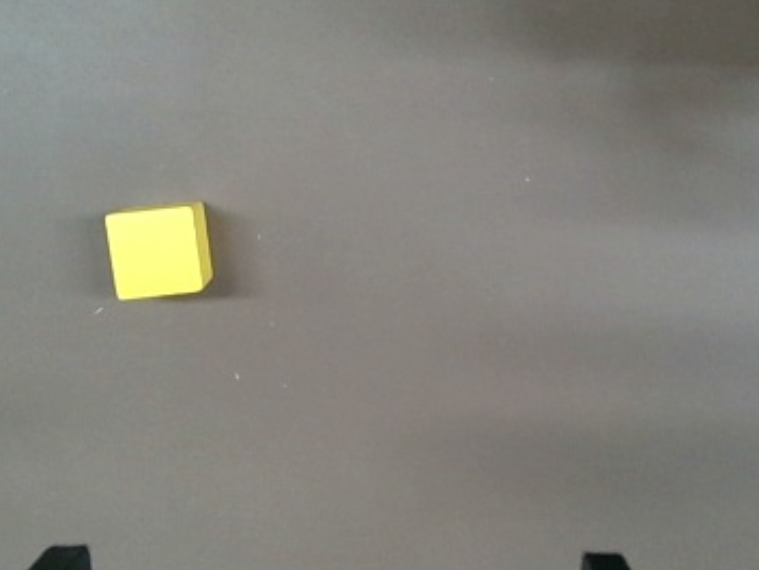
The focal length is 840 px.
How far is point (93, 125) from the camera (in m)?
0.51
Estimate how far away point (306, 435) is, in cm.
54.6
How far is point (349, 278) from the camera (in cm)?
53.3
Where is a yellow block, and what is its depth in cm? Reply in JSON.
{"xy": [162, 254], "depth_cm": 47.1}
